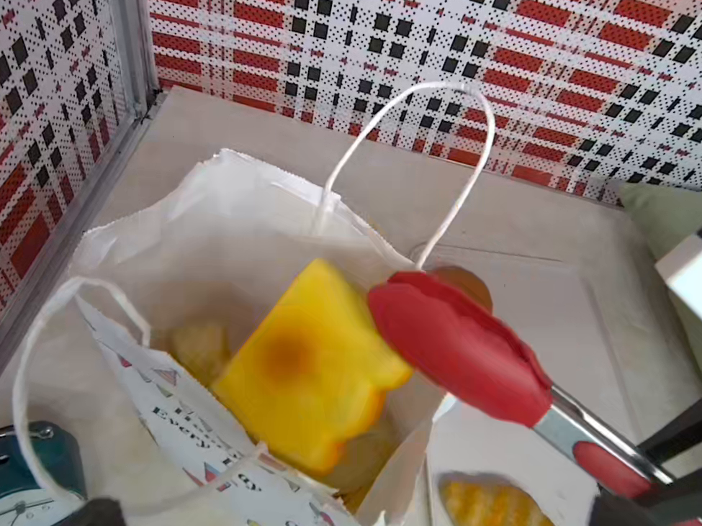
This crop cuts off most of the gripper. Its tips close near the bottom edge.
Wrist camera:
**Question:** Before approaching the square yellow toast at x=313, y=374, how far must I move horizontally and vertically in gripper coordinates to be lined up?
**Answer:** 20 millimetres to the left; 75 millimetres down

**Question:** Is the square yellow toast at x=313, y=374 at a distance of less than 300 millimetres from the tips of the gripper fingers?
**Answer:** yes

